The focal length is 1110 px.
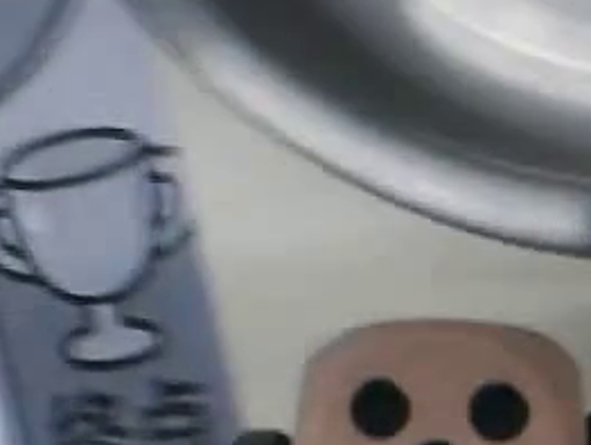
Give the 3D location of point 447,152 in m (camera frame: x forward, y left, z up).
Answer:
(0.140, -0.019, 0.009)

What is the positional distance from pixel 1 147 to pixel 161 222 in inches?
1.42

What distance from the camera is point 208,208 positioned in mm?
199

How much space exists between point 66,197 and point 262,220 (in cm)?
4.0

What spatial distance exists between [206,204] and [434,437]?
101mm

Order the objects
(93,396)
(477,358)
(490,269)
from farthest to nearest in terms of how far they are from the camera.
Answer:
(93,396) → (490,269) → (477,358)

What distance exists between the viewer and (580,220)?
13.3 cm

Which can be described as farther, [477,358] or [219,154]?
[219,154]

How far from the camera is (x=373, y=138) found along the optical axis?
0.461 feet

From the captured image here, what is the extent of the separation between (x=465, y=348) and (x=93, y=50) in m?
0.12

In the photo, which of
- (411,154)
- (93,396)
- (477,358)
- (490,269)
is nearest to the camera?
(477,358)

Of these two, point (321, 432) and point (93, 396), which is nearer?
point (321, 432)

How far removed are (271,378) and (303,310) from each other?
0.01 m

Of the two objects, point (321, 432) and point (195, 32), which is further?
point (195, 32)

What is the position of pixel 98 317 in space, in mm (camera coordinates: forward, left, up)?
(209, 36, -18)

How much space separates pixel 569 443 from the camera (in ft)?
0.34

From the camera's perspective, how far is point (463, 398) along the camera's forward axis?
0.11 metres

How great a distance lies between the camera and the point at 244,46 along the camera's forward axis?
0.480 feet

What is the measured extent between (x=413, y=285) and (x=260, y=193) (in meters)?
0.03

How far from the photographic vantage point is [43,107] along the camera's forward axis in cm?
21.0

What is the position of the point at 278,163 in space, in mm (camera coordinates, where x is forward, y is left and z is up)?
(193, 3, 10)

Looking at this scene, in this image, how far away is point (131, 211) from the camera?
205 mm

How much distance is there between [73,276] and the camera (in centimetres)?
21.1
